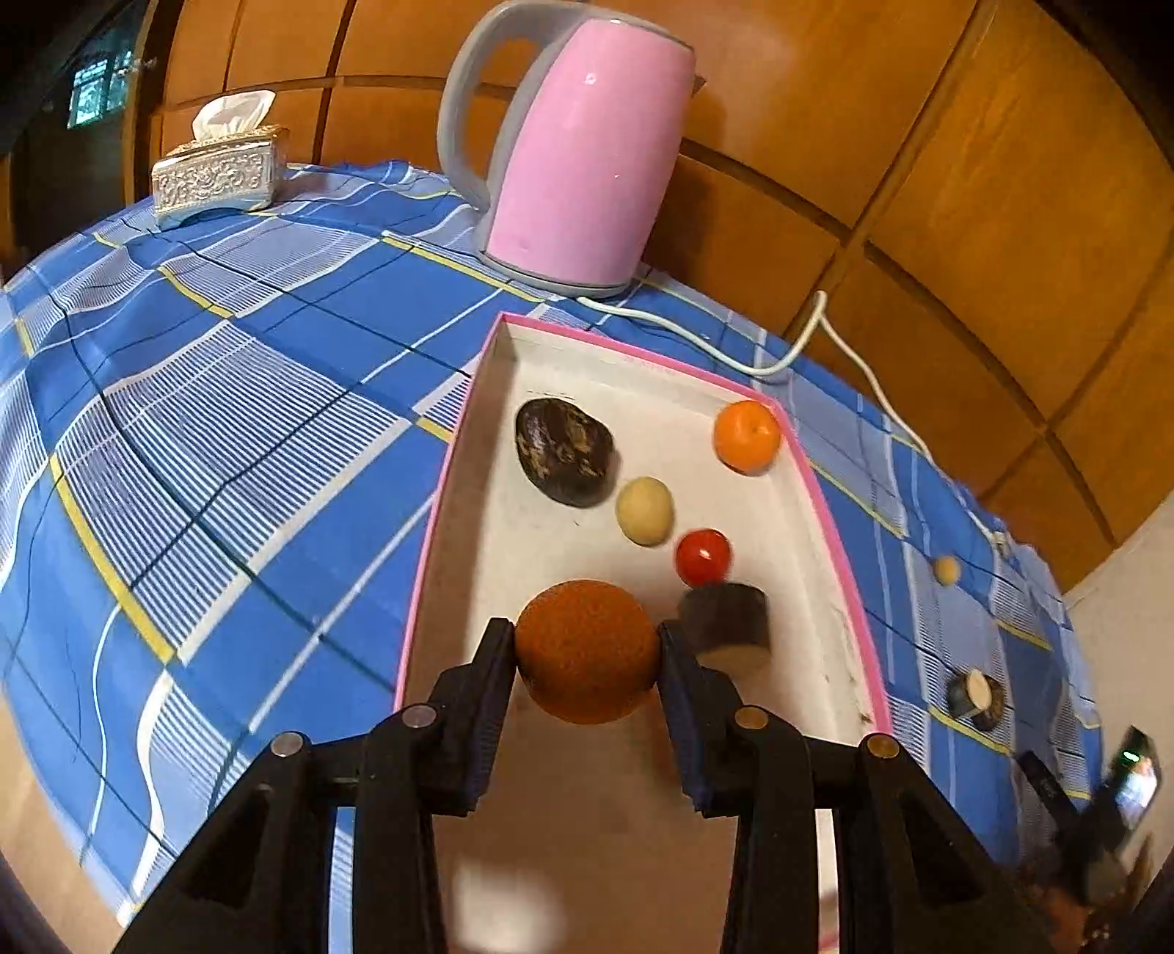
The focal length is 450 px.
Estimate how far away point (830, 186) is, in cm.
32.2
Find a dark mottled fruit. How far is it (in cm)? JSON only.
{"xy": [563, 450], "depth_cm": 17.9}
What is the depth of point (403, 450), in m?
0.19
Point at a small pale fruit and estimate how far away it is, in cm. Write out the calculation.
Position in the image: (644, 510)
Edge pixels: (645, 476), (645, 547)
Apparent span = 547 - 476 = 71 px
Actual span ~ 3.0 cm
Depth = focal length * actual span / apparent span = 450 * 3.0 / 71 = 19.0 cm
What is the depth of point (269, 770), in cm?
5.3
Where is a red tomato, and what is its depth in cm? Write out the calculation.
Position in the image: (703, 556)
Edge pixels: (674, 562), (732, 551)
Apparent span = sqrt((732 - 674)**2 + (562 - 551)**2) = 59 px
Actual span ~ 2.5 cm
Depth = focal length * actual span / apparent span = 450 * 2.5 / 59 = 19.1 cm
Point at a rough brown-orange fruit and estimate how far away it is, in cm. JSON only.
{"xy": [585, 646], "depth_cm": 10.3}
